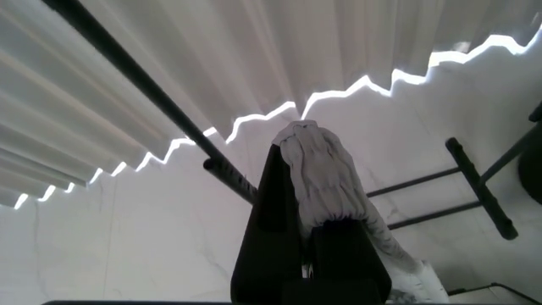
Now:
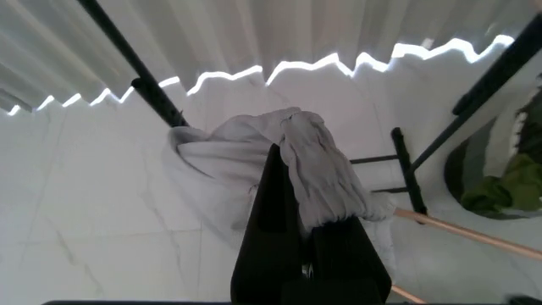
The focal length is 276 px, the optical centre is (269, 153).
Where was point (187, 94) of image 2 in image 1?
[226, 142]
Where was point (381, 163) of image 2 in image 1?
[443, 178]
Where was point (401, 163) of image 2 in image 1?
[466, 175]
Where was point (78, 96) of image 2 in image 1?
[123, 164]
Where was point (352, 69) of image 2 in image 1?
[388, 87]
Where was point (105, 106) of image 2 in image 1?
[150, 168]
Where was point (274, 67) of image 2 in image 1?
[307, 100]
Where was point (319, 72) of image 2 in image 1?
[354, 97]
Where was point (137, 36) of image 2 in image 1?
[174, 99]
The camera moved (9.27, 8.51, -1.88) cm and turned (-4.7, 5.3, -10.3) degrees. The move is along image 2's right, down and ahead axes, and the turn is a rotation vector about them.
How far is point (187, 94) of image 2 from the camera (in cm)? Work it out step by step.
Match in image 1: (226, 142)
Lens distortion: small
Without the rotation = (226, 142) rotated by (4.7, -5.3, 10.3) degrees = (204, 109)
Disparity in x = 204 - 187 = 17 px
Pixels from centre = 204 - 269 = -65 px
Depth = (focal length * move right - pixels from centre * move ahead) / disparity = (276 * 9.27 - (-65) * (-1.88)) / 17 = (2558.52 - 122.2) / 17 = 2436.32 / 17 = 143.3 cm
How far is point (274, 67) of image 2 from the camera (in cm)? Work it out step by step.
Match in image 1: (307, 100)
Lens distortion: small
Without the rotation = (307, 100) rotated by (4.7, -5.3, 10.3) degrees = (293, 82)
Disparity in x = 293 - 274 = 19 px
Pixels from centre = 293 - 269 = 24 px
Depth = (focal length * move right - pixels from centre * move ahead) / disparity = (276 * 9.27 - 24 * (-1.88)) / 19 = (2558.52 - (-45.12)) / 19 = 2603.64 / 19 = 137.0 cm
